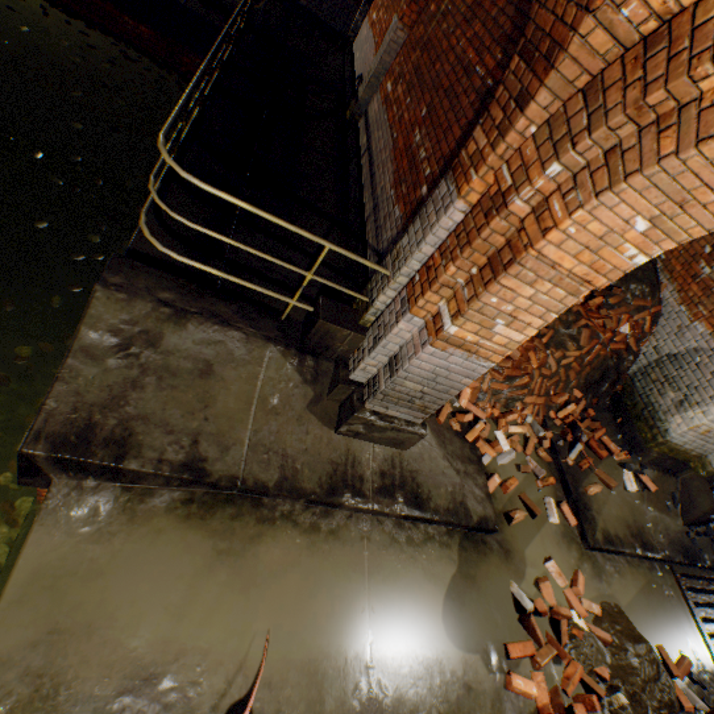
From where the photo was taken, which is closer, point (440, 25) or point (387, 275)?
point (387, 275)

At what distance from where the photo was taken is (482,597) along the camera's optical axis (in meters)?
4.16

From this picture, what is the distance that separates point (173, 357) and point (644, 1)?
3.79 metres

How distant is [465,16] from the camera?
4.64m

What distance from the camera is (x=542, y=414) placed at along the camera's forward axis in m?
6.55

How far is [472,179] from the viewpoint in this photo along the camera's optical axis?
9.87 ft

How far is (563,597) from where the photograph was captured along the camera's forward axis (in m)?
4.70

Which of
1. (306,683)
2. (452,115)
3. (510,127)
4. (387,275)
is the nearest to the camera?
(510,127)

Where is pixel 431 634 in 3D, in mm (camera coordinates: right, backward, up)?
(659, -3674, -2434)

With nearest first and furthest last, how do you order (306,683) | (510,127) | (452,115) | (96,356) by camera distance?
1. (510,127)
2. (306,683)
3. (96,356)
4. (452,115)

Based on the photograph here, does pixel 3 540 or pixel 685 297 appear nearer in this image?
pixel 3 540

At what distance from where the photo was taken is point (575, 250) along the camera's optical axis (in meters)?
2.61

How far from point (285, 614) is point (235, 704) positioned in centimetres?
59

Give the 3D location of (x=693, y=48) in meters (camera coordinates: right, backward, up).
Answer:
(1.53, -1.85, 1.41)

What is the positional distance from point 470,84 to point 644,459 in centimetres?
604

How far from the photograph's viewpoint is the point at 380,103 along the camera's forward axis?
6606 mm

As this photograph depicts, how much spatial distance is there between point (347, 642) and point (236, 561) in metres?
1.07

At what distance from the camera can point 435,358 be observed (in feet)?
11.4

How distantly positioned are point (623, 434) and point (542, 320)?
4.84 meters

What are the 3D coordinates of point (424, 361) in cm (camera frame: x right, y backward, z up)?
(57, -351, -4)

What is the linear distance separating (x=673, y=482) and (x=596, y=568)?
111 inches

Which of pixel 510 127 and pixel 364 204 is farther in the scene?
pixel 364 204

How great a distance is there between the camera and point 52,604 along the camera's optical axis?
2785 millimetres
